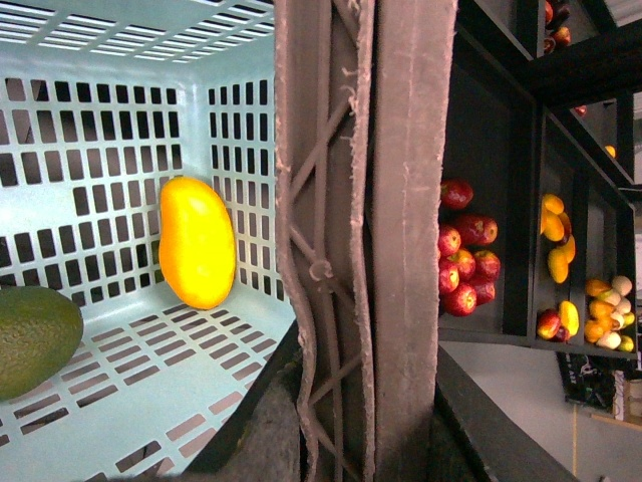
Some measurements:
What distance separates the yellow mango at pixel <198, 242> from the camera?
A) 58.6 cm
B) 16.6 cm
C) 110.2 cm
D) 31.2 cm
D) 31.2 cm
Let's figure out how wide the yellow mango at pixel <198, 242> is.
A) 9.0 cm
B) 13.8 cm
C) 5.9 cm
C) 5.9 cm
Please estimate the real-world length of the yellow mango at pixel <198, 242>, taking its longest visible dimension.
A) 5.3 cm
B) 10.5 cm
B) 10.5 cm
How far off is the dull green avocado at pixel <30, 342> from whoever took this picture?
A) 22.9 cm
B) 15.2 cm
A) 22.9 cm
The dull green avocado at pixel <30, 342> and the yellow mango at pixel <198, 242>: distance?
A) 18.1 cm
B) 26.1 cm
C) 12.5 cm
C) 12.5 cm
